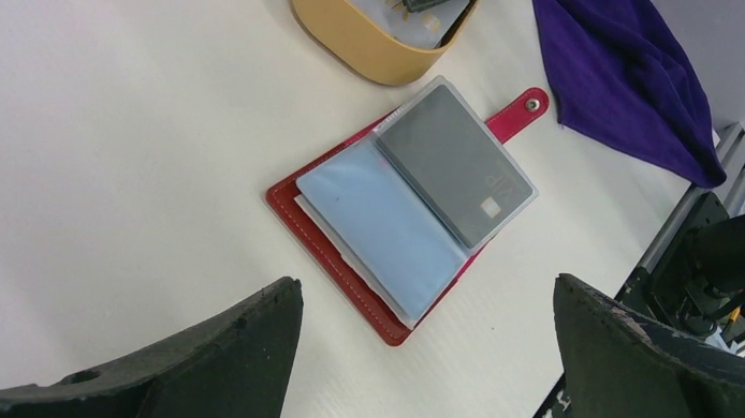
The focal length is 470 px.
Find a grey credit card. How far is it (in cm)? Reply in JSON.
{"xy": [439, 147], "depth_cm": 28.0}
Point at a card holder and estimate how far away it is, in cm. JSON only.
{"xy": [527, 108], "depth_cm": 33.2}
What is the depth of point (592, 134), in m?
0.410
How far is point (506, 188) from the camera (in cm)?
28.3
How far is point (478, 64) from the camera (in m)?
0.361
